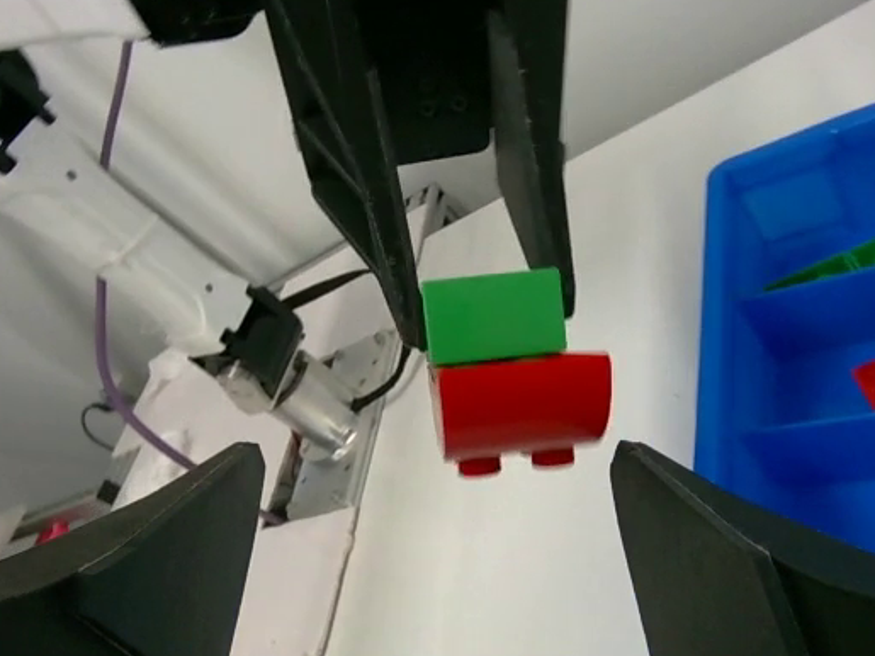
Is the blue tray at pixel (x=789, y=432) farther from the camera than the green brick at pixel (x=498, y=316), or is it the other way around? the blue tray
